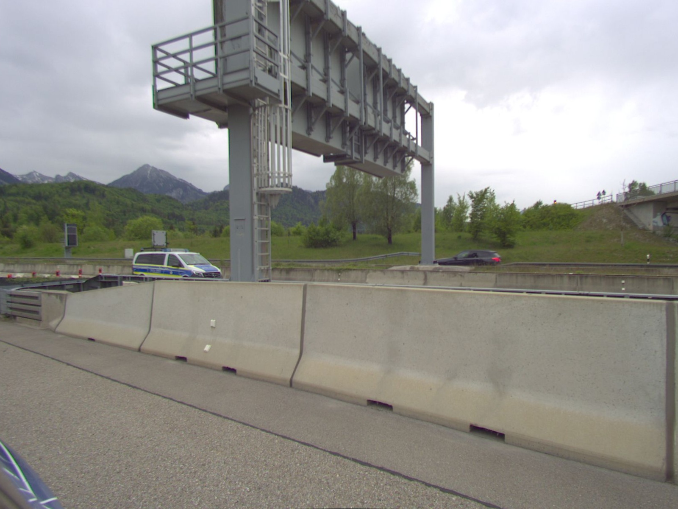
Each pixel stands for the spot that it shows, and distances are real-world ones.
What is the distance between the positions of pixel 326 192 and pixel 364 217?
35.9 ft

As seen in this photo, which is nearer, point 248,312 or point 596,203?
point 248,312

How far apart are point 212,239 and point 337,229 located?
31.0 m

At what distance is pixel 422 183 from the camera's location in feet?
75.0

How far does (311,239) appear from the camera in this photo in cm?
5564

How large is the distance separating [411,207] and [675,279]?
33.2m

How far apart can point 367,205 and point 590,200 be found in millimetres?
38349

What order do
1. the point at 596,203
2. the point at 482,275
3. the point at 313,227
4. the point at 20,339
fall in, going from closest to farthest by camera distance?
the point at 20,339 < the point at 482,275 < the point at 313,227 < the point at 596,203

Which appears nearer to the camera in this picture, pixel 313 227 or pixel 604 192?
pixel 313 227

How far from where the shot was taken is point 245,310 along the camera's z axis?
565 cm

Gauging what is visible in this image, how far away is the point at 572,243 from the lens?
49774 mm

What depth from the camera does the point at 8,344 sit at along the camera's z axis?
800 cm

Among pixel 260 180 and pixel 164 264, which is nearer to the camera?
pixel 260 180

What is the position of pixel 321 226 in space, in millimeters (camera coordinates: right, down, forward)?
(-2458, -3795, 59779)

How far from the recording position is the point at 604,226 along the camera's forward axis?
2114 inches

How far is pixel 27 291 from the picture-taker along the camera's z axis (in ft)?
36.4

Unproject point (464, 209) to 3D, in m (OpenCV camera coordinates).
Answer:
(18.46, -6.50, 61.92)

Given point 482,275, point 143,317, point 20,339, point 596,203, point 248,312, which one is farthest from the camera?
point 596,203

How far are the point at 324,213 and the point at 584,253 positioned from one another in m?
32.1

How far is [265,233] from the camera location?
9.78m

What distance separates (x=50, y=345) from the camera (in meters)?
7.80

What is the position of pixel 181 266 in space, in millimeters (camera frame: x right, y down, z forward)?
(-7615, 560, 20623)

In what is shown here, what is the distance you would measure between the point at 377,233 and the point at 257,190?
141 feet
